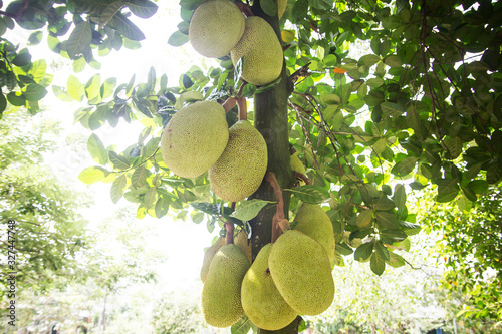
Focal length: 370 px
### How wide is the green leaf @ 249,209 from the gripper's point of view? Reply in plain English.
A grasp on the green leaf @ 249,209 requires a jaw opening of about 0.08 m.

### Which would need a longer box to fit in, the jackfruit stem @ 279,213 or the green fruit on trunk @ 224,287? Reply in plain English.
Of the jackfruit stem @ 279,213 and the green fruit on trunk @ 224,287, the one you would call bigger is the green fruit on trunk.

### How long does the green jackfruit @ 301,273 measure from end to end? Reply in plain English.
From one end to the other, the green jackfruit @ 301,273 is roughly 0.33 m.

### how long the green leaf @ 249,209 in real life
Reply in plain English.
Measured along its longest side, the green leaf @ 249,209 is about 0.17 m.

